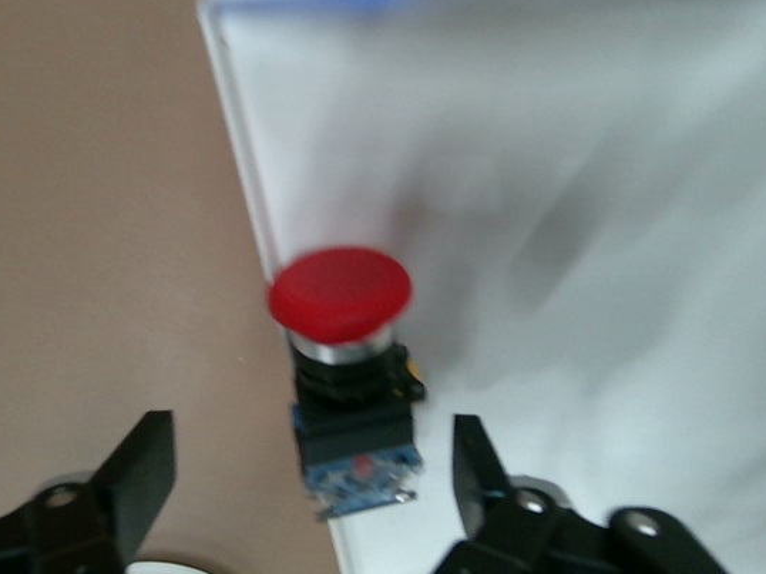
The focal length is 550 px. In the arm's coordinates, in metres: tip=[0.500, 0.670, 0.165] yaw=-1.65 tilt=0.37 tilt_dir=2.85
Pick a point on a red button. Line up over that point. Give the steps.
Red button: pixel (336, 295)
Where the gripper would land: (344, 267)
Error right in the image: about -0.003 m
Error up in the image: about -0.006 m
Image right, in the arm's axes = (cos(yaw), sin(yaw)) = (cos(-1.65), sin(-1.65)) = (-0.079, -0.997)
Image up, in the arm's axes = (-sin(yaw), cos(yaw)) = (0.997, -0.079)
Move = error right * image right + error up * image up = -0.003 * (-0.079, -0.997) + (-0.006) * (0.997, -0.079) = (-0.006, 0.003) m
Target = tip + move = (0.500, 0.670) + (-0.006, 0.003) = (0.494, 0.673) m
Distance to move = sqrt((-0.006)^2 + 0.003^2) = 0.007 m
Already lined up (within 0.02 m)? 0.007 < 0.02, so yes
